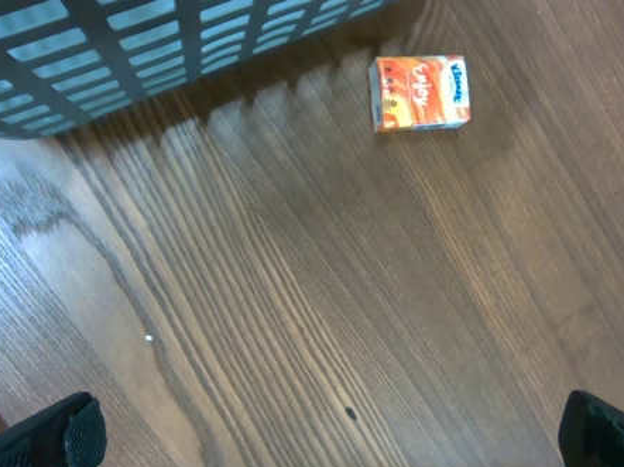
vertical aim offset for the small orange box at pixel (418, 83), gripper frame ... up: 4 cm
end effector to the small orange box at pixel (418, 83) axial ... 30 cm
L/R of the small orange box at pixel (418, 83) w.r.t. gripper ... right
